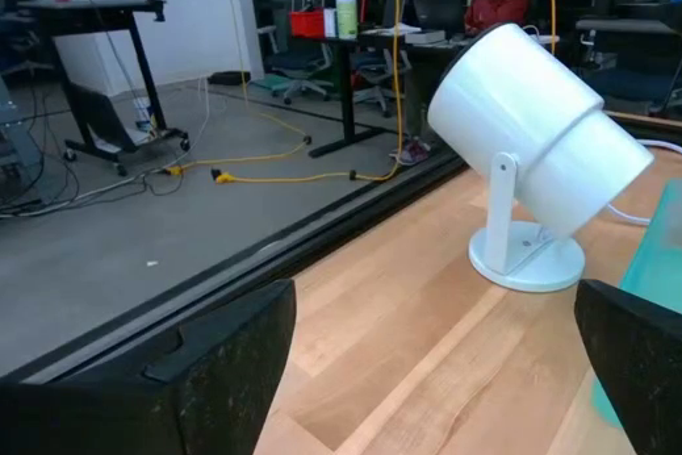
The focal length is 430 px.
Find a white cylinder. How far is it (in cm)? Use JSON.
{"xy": [511, 105], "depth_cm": 30.2}
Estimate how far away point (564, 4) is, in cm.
232.5
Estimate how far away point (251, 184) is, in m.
2.187
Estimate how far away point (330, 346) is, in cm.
32.1
